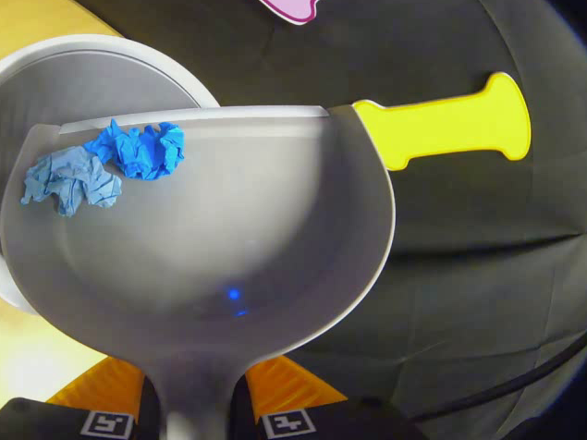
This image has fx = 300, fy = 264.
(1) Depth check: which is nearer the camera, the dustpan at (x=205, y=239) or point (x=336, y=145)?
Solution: The dustpan at (x=205, y=239) is closest.
